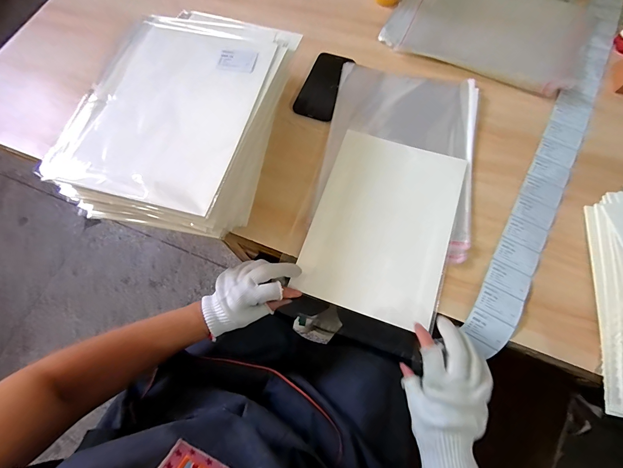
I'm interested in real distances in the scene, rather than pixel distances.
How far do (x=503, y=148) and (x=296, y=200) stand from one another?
361 millimetres

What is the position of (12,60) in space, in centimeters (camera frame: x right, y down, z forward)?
(-58.6, -34.0, 62.1)

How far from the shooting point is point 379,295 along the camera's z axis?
1.530 ft

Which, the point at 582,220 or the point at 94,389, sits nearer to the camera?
the point at 94,389

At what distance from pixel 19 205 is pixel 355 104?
160.1 cm

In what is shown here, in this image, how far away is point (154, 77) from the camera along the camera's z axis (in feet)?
1.505

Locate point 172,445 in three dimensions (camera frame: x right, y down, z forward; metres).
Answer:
(-0.116, 0.177, 0.266)

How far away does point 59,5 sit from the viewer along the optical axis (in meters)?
0.677

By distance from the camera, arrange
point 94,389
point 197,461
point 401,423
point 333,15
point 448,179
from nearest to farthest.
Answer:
point 197,461
point 94,389
point 401,423
point 448,179
point 333,15

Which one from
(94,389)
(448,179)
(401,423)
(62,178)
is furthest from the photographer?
(448,179)

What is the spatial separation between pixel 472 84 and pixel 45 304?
1.608 meters

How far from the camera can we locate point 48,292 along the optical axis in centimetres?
127.3

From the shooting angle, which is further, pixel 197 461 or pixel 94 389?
pixel 94 389

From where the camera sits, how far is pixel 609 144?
52.8 cm

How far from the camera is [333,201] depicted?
51.2 cm

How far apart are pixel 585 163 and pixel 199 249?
125.7 centimetres

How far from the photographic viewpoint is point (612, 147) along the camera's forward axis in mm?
525

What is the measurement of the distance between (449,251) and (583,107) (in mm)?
372

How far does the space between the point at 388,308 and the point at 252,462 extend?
25.6 centimetres

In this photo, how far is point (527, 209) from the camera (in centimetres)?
49.7

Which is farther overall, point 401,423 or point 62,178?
point 401,423

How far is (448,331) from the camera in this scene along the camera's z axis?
16.04 inches

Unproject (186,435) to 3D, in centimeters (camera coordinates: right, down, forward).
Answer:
(-11.3, 18.1, 28.6)
